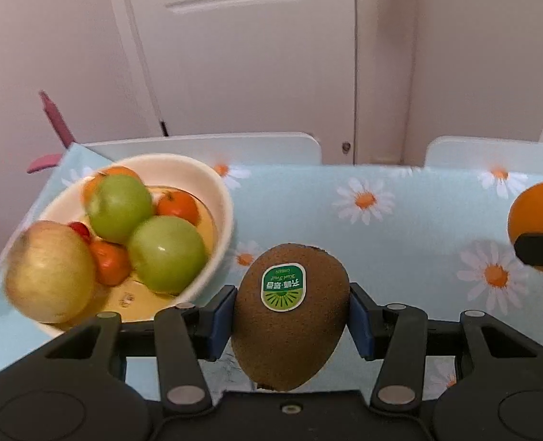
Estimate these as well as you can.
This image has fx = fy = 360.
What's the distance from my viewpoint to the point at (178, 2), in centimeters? Approx. 100 centimeters
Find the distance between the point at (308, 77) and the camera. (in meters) Approx. 1.15 meters
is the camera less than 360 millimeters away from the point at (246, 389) Yes
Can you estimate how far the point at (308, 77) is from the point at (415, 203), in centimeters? Approx. 98 centimeters
